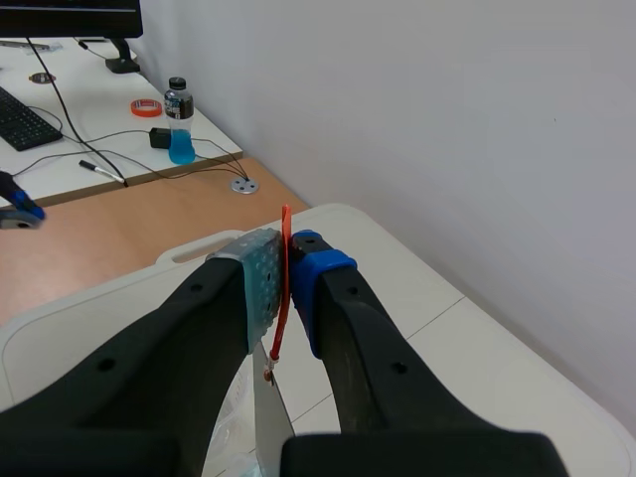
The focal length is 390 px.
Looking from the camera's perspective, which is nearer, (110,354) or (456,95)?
(110,354)

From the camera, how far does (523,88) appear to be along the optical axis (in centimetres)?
55.3

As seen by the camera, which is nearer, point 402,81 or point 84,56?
point 402,81

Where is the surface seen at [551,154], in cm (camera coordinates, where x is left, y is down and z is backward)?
(-32.8, -11.8, -55.6)

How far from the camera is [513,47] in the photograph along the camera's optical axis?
0.543 m

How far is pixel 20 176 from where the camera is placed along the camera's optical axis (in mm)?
900

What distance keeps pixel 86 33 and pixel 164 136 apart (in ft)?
1.482

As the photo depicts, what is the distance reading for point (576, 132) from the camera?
1.714 ft

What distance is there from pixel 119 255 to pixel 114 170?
0.297 m

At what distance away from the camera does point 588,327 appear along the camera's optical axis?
59.8 centimetres

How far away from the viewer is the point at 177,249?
1.822 feet

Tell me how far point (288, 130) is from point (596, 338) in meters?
0.777

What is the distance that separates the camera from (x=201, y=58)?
118.7 cm

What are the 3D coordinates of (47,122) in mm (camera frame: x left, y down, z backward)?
(764, -313, -1059)

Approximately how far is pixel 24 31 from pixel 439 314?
132.5 cm

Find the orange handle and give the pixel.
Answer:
[287,227]

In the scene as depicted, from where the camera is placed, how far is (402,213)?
803 mm

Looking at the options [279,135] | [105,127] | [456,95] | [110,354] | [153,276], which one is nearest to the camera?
[110,354]
